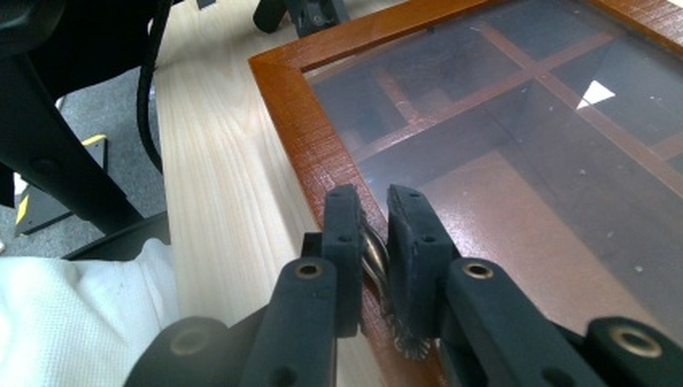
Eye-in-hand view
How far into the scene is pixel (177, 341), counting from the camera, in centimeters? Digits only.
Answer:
5.6
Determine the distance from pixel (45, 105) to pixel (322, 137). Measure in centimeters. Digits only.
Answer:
31.1
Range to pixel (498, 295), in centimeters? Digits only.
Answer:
6.2
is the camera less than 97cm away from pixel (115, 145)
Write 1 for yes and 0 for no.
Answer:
0
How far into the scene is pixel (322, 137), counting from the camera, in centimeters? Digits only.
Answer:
16.9
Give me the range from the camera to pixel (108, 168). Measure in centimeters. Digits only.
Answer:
129.8
